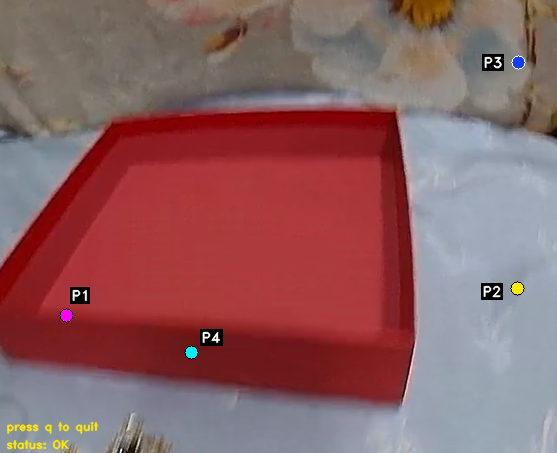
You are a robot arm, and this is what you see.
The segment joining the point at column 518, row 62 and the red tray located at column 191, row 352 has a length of 16 in.
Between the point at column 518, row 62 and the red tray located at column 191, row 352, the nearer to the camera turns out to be the red tray located at column 191, row 352.
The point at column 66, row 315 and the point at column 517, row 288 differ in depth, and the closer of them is the point at column 66, row 315.
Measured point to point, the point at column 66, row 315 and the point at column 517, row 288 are 11 in apart.
